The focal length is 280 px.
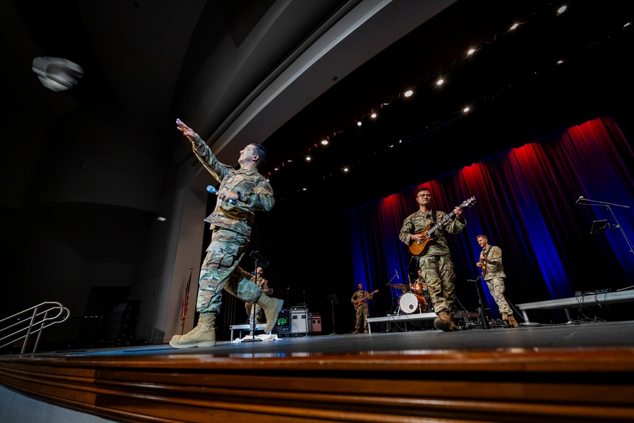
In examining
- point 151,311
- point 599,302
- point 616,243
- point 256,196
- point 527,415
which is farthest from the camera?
point 151,311

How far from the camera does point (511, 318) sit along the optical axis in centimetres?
628

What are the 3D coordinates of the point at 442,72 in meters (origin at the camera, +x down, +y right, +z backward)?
(-2.63, 2.37, -5.30)

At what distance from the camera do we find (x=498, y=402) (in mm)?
353

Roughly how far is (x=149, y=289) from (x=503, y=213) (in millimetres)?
11046

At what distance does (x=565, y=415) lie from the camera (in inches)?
12.7

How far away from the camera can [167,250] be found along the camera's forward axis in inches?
321

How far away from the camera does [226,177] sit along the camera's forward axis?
288 cm

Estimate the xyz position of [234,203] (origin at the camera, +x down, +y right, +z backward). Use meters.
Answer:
(-0.07, -0.71, -2.44)

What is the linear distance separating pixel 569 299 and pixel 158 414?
6464 millimetres

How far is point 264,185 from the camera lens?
2736 mm

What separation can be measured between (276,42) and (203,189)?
503cm

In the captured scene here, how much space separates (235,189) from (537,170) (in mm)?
8880

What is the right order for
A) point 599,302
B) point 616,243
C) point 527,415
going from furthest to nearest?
point 616,243
point 599,302
point 527,415

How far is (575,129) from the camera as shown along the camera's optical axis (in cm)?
753

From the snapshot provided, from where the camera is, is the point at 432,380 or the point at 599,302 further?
the point at 599,302

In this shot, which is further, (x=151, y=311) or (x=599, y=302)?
(x=151, y=311)

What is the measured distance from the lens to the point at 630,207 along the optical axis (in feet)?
20.7

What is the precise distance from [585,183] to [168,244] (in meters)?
11.4

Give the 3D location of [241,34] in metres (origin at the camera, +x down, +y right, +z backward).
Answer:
(-3.55, -1.52, -5.61)

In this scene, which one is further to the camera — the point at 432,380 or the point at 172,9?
the point at 172,9

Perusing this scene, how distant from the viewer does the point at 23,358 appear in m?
1.48

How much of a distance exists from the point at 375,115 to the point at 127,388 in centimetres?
615
